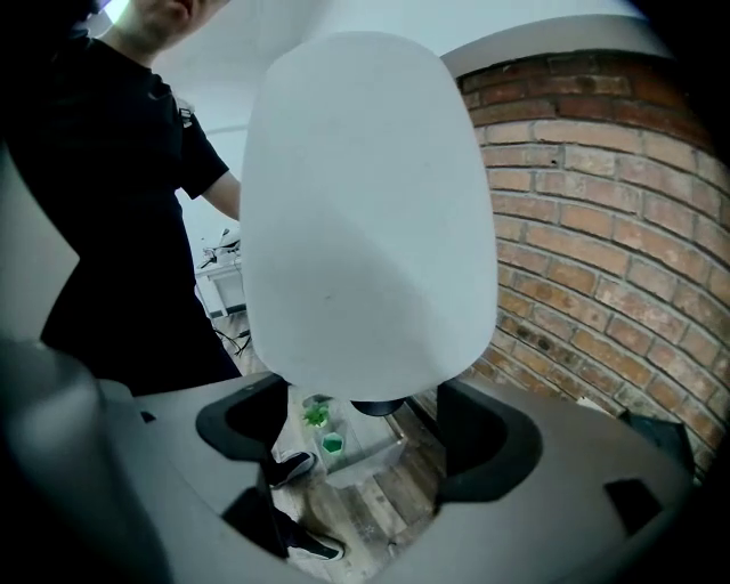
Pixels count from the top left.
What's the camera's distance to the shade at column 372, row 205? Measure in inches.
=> 1.9 in
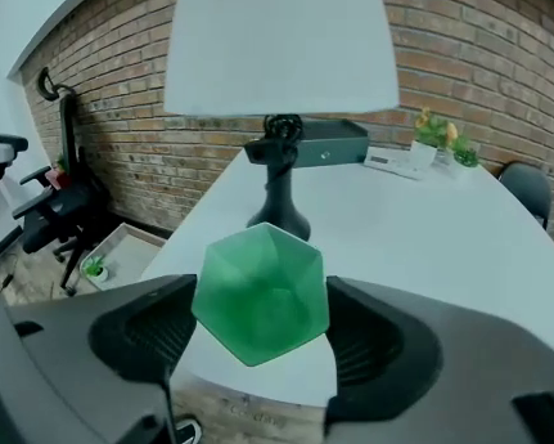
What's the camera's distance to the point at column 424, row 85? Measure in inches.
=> 16.6 in
